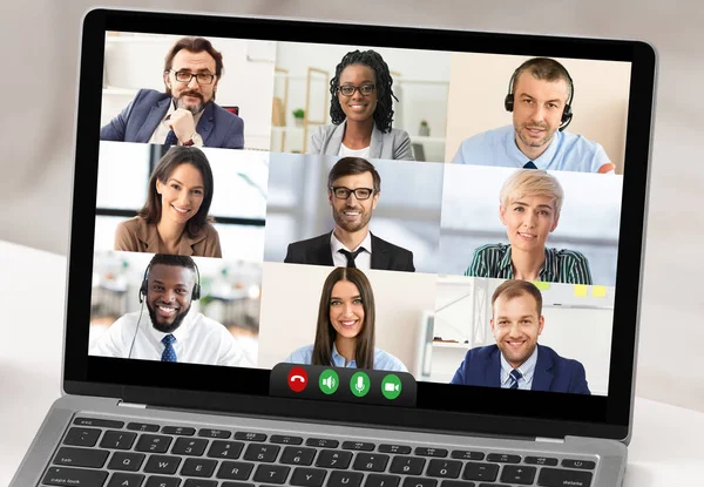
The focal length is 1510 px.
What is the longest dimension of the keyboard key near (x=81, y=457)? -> roughly 2.7 cm
